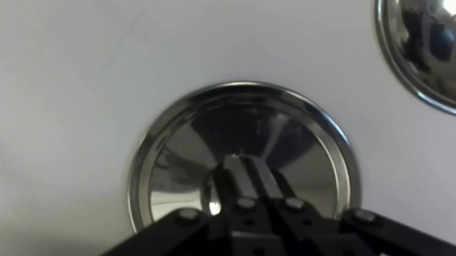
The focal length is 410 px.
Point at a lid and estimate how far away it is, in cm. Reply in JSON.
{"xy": [251, 119], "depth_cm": 17.9}
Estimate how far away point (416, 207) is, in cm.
17.7
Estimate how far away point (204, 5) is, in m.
0.171
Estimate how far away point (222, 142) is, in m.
0.182
